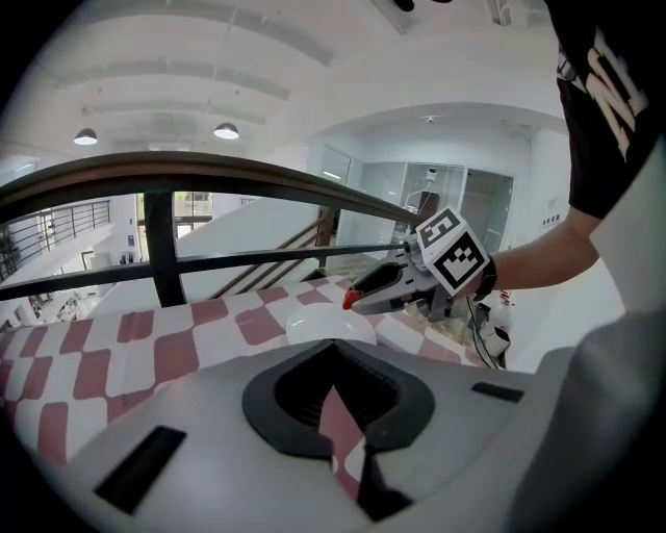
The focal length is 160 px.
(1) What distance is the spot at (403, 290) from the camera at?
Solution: It's about 7.4 in away.
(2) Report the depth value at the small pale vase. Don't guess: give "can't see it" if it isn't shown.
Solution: can't see it
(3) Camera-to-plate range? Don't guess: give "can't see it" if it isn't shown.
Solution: Approximately 10.1 in.
